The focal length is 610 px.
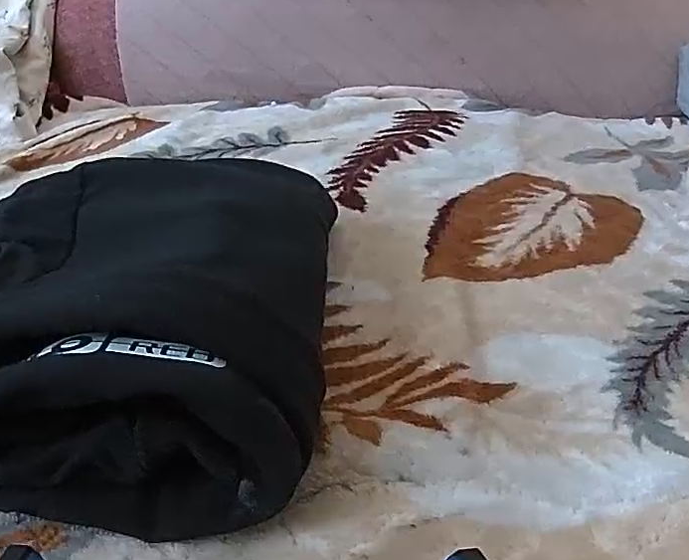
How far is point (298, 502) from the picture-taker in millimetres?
164

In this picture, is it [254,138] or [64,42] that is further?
[64,42]

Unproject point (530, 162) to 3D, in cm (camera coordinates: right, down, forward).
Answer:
(13.3, -8.6, 41.7)

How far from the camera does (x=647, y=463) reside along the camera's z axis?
18.7 centimetres

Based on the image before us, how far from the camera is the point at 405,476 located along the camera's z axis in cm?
17.0

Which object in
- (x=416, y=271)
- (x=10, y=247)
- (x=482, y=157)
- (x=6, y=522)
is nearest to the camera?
(x=6, y=522)

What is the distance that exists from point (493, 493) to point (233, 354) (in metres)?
0.087

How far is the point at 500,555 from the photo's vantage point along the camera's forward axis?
0.503 feet

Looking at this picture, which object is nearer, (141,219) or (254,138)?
(141,219)

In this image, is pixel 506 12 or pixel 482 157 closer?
pixel 482 157

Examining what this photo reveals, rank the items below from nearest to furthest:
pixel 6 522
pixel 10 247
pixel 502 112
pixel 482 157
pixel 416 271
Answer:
pixel 6 522 < pixel 10 247 < pixel 416 271 < pixel 482 157 < pixel 502 112

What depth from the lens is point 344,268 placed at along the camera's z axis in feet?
0.961

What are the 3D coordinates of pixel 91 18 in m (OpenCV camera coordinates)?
(-0.246, -0.284, 0.558)

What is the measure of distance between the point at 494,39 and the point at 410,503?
0.508m

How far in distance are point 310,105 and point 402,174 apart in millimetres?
200

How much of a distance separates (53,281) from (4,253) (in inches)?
1.92

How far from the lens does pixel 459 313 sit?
26.0cm

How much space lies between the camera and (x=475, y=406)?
0.686 ft

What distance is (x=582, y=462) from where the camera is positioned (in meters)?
0.187

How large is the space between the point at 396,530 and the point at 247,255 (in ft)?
0.309

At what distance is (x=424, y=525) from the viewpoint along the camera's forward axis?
159mm

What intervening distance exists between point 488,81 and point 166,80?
31.5 centimetres

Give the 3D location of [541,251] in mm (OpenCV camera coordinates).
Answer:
(105, -18, 315)
